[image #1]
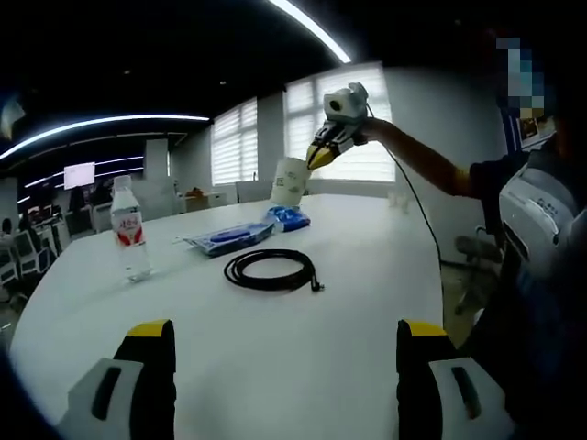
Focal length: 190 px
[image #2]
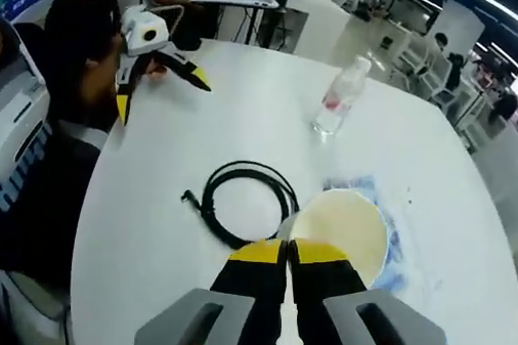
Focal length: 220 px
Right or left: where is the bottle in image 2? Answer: right
